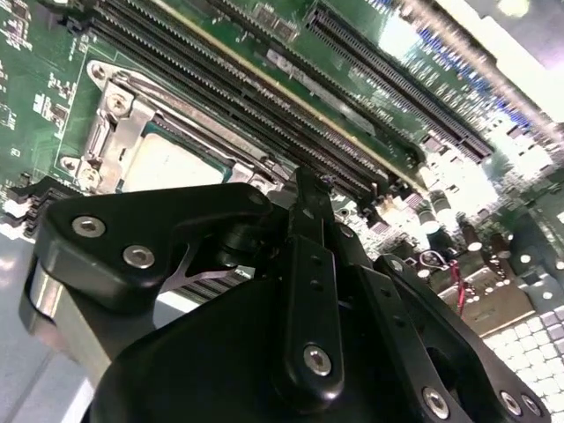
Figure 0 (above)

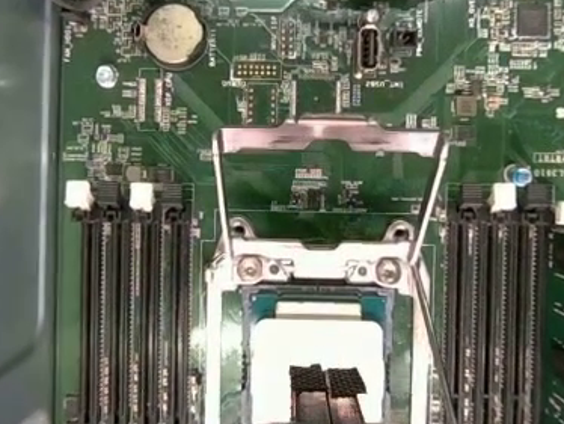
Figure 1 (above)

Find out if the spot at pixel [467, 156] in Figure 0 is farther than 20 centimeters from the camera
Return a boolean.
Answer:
False
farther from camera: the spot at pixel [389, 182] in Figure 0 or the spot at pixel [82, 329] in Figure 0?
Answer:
Looks like the spot at pixel [389, 182] in Figure 0.
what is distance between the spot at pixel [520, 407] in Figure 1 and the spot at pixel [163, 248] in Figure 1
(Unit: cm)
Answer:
Approximately 13.3 centimeters.
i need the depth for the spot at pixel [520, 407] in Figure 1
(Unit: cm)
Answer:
20.7 centimeters, roughly.
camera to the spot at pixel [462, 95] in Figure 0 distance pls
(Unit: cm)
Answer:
The camera is 13.4 centimeters from the spot at pixel [462, 95] in Figure 0.
